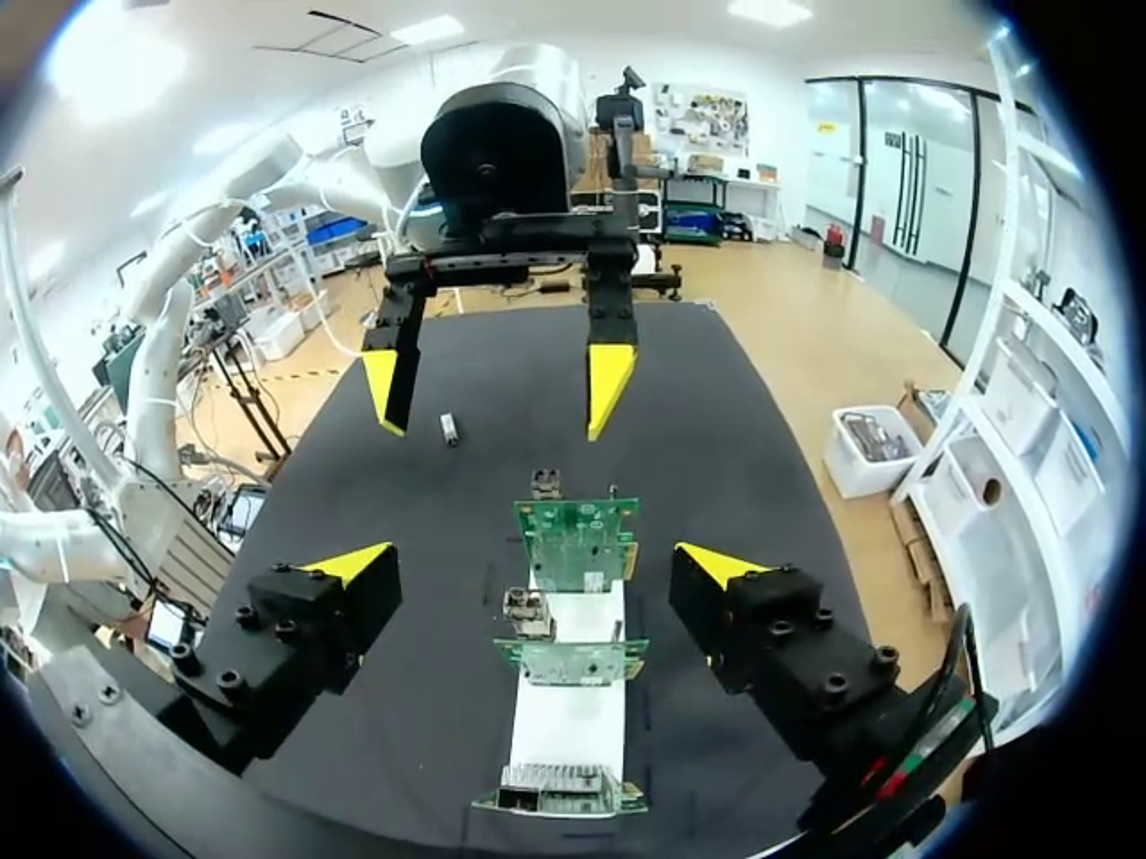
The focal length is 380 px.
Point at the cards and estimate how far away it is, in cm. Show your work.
Location: (577, 539)
Endpoints: (526, 546), (637, 544)
Span in pixels = √((637 - 526)² + (546 - 544)²) = 111 px
Real span ≈ 6.8 cm
Distance = focal length × real span / span in pixels = 380 × 6.8 / 111 = 23.3 cm
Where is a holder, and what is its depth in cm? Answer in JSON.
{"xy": [570, 725], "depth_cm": 19.8}
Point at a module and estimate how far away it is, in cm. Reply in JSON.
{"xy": [450, 428], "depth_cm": 46.2}
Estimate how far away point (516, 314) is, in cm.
70.0
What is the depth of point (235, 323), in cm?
105.7
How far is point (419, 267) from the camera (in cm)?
18.9
